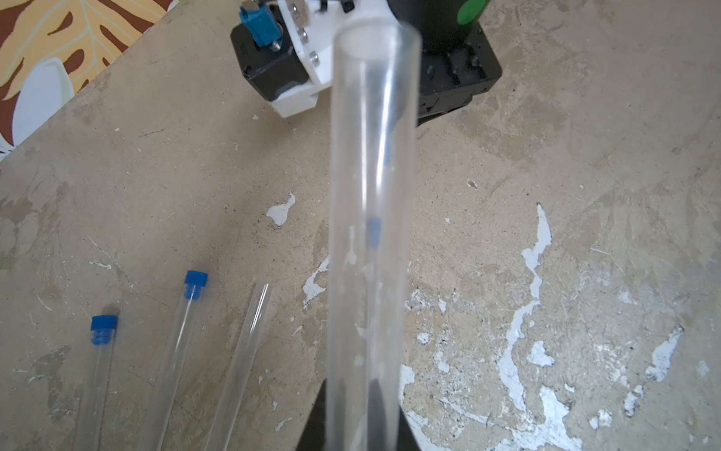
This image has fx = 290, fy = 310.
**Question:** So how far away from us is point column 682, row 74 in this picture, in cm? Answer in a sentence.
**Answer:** Along the camera's viewing axis, point column 682, row 74 is 26.5 cm out.

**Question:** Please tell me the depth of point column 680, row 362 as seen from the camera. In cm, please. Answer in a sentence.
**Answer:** Relative to the camera, point column 680, row 362 sits at a depth of 18.9 cm.

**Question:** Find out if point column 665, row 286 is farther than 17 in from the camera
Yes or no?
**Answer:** no

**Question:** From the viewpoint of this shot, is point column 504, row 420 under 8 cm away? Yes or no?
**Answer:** no

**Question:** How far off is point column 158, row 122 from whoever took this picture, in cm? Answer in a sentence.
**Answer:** The depth of point column 158, row 122 is 32.0 cm.

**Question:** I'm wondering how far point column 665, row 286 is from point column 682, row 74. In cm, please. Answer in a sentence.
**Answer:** The segment joining point column 682, row 74 and point column 665, row 286 has a length of 19.0 cm.

